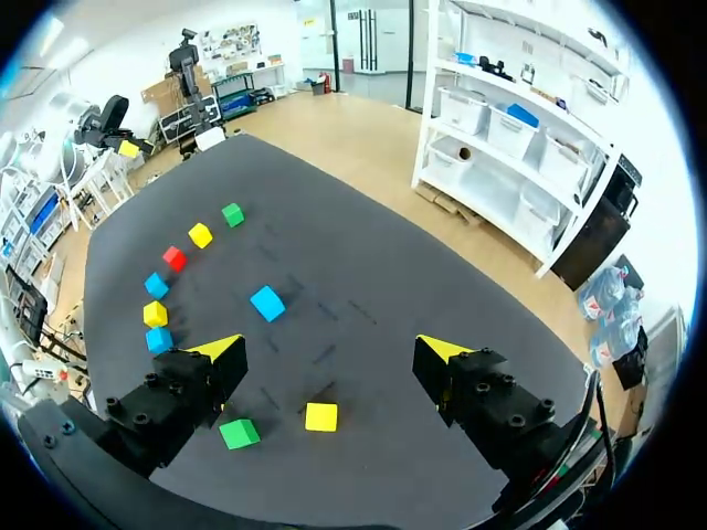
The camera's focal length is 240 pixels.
the blue cube @ (x=266, y=301) depth from viewpoint (cm): 28.1
the surface at (x=424, y=134) depth from viewpoint (cm): 126.0
the yellow cube @ (x=322, y=415) depth from viewpoint (cm): 19.5
